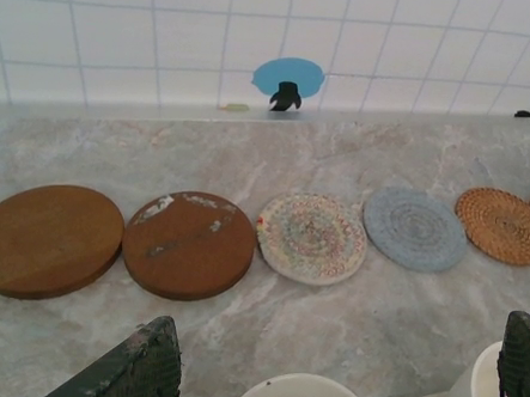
**Question:** If you stood in front of the camera looking at it, would the blue-grey coaster at 415,227 be on your left?
[1] no [2] yes
**Answer:** [2]

**Question:** The blue-grey coaster at 415,227 lands on which side, right or left, if the image is flipped side-to-side?
[1] left [2] right
**Answer:** [1]

